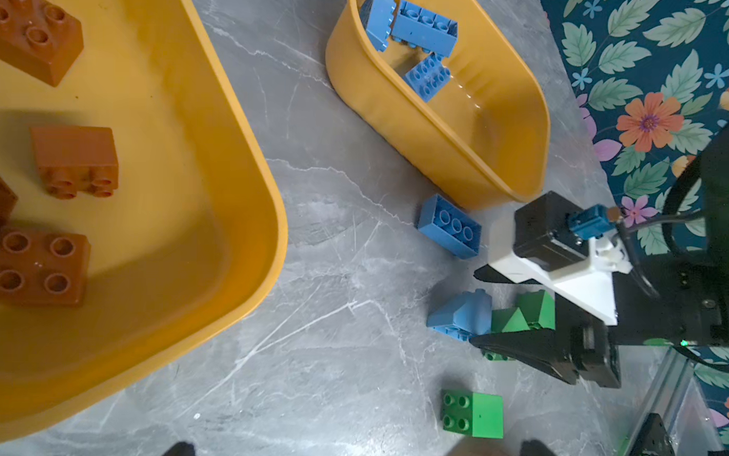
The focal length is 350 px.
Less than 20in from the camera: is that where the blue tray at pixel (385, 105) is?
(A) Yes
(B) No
A
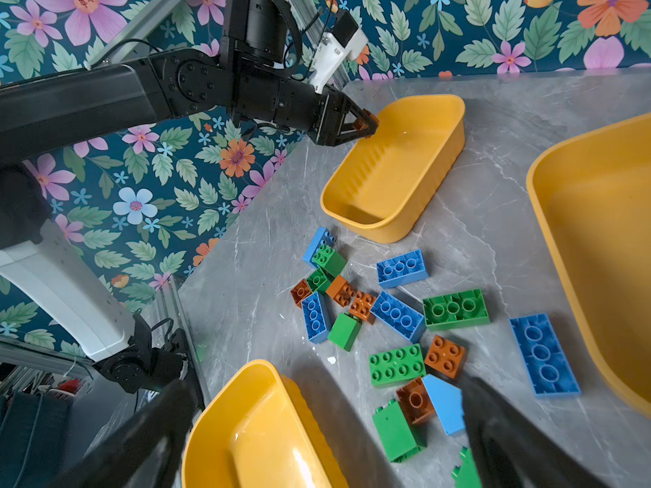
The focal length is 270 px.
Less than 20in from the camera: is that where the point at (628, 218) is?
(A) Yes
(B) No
A
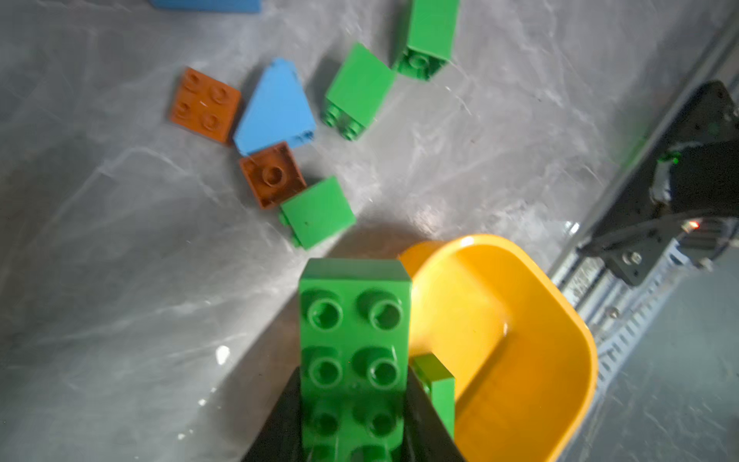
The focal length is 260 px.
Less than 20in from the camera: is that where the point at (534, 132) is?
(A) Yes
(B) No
A
